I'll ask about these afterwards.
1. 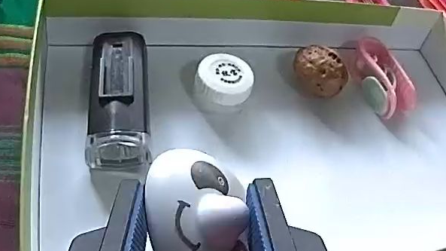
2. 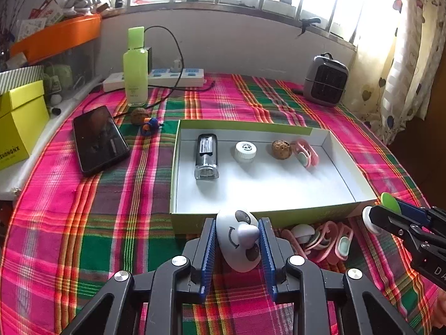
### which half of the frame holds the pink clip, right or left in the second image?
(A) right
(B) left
A

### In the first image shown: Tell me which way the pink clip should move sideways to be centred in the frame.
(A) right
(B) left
B

